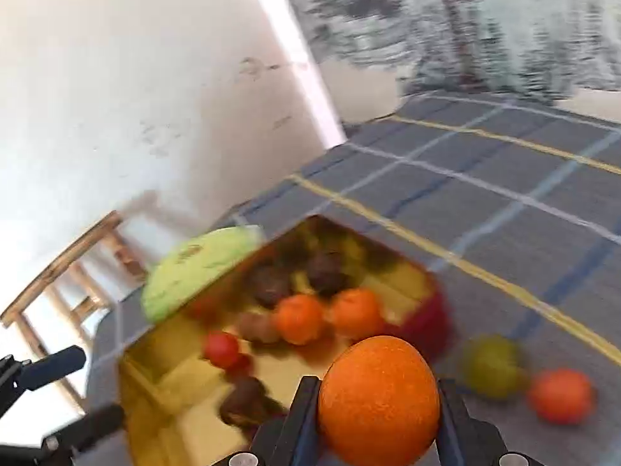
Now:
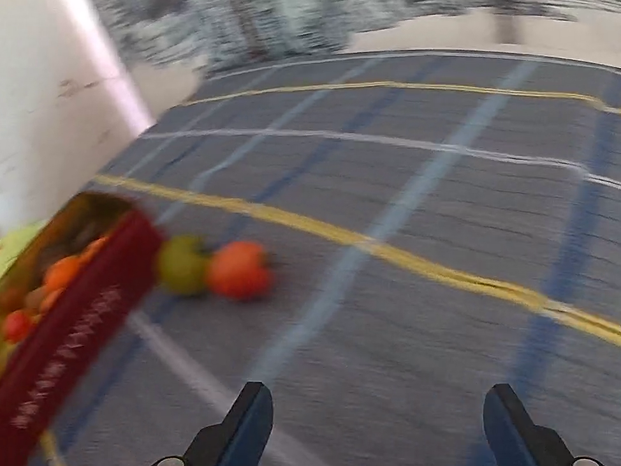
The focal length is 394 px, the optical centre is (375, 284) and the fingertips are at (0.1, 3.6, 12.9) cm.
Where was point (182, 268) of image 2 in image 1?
[500, 376]
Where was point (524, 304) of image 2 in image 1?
out of view
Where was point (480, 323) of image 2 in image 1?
out of view
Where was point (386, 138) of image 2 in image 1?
out of view
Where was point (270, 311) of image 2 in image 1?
[585, 441]
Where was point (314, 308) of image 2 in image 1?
out of view
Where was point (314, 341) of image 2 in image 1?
out of view
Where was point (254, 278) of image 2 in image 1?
[579, 408]
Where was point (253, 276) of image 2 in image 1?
[580, 407]
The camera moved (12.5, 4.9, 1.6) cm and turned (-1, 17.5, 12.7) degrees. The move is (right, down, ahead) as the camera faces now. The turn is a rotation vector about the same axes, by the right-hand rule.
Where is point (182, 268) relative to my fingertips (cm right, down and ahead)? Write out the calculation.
Match in image 1: (500, 376)
Lens distortion: too large to triangulate
Depth ~ 20.6 cm
Right of the camera ~ -11.1 cm
Down from the camera ~ -0.9 cm
Offset = (right, down, depth) - fingertips = (-11.1, -0.9, 20.6) - (0.1, 3.6, 12.9) = (-11.2, -4.5, 7.7) cm
Would closing now pinch that exact spot? no
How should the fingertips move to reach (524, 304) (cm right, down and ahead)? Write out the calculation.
Match in image 1: out of view, so can't triangulate
Depth ~ 16.6 cm
Right of the camera ~ 6.6 cm
Down from the camera ~ 0.9 cm
Offset = (right, down, depth) - fingertips = (6.6, 0.9, 16.6) - (0.1, 3.6, 12.9) = (6.5, -2.7, 3.7) cm
Would closing now pinch that exact spot? no
